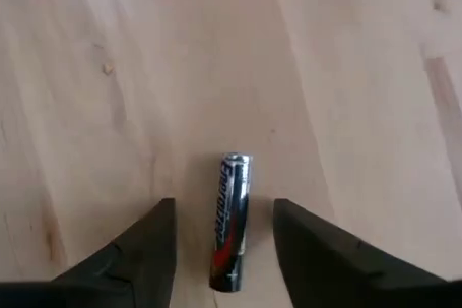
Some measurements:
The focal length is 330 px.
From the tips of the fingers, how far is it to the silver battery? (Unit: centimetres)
1.6 centimeters.
